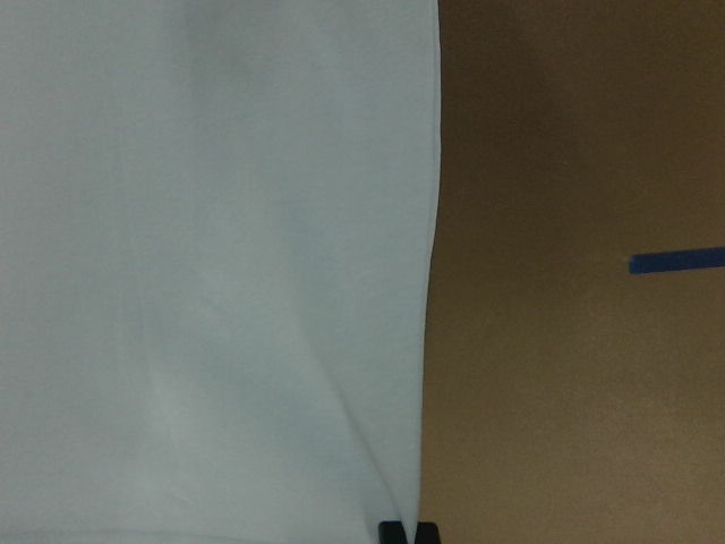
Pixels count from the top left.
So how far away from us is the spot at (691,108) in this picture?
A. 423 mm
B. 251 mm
B. 251 mm
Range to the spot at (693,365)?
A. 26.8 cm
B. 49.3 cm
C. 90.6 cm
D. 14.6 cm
A. 26.8 cm
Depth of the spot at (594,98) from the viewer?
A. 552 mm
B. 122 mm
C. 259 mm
C. 259 mm
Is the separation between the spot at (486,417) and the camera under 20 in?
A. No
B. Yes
B. Yes
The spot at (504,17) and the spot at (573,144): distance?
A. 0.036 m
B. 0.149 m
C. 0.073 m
C. 0.073 m
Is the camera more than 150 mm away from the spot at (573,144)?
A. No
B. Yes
B. Yes
